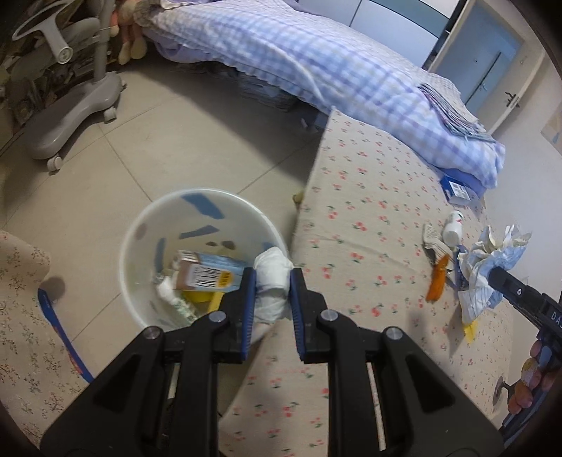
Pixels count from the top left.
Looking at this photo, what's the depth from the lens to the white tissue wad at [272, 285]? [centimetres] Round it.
11

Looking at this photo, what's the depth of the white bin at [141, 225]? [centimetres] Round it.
21

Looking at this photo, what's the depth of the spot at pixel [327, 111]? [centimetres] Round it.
52

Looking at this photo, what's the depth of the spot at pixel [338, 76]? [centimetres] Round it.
45

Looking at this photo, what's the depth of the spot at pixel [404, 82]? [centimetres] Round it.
39

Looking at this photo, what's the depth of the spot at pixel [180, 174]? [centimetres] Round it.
61

